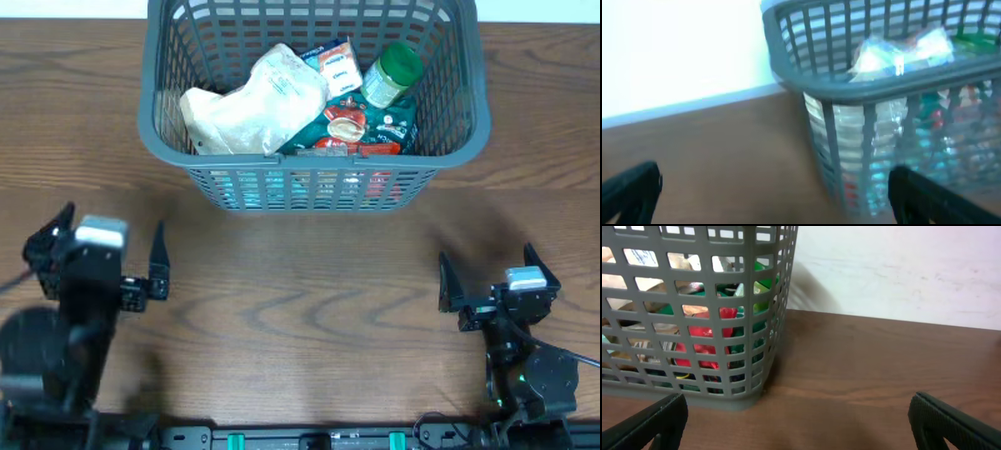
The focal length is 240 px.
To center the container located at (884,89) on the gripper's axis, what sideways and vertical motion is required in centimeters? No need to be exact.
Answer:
7 cm to the right, 0 cm up.
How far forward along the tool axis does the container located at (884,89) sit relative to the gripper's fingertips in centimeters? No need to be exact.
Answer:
7 cm.
